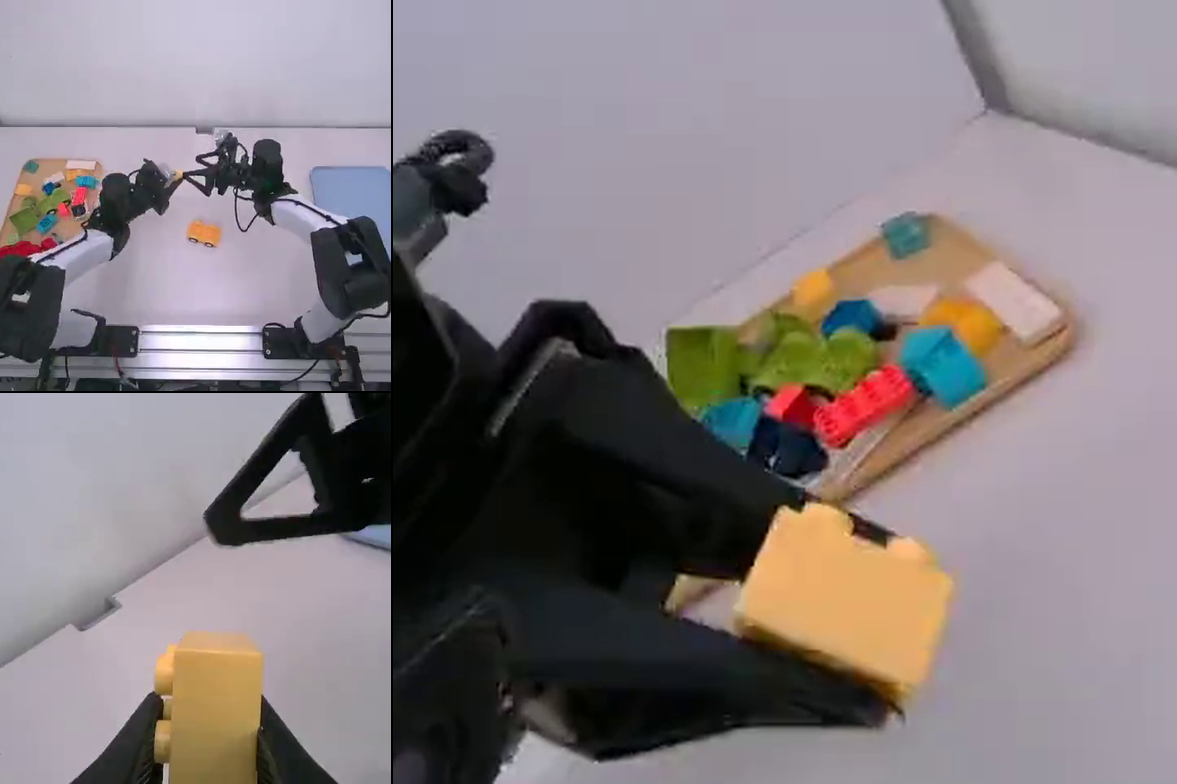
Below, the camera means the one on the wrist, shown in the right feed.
approach-axis distance from the jaw tips to the yellow block at (844, 598) (cm): 2.7
left/right shift for the yellow block at (844, 598) (cm): left: 0.3
